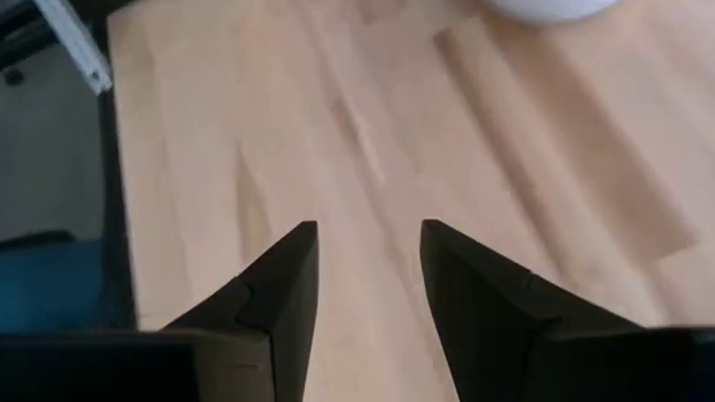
(1) How far apart are the jaw tips and the white bowl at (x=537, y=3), in millimeters? Roughly is fine. Answer in a sentence.
Solution: The distance from the fingertips to the white bowl is 300 mm.
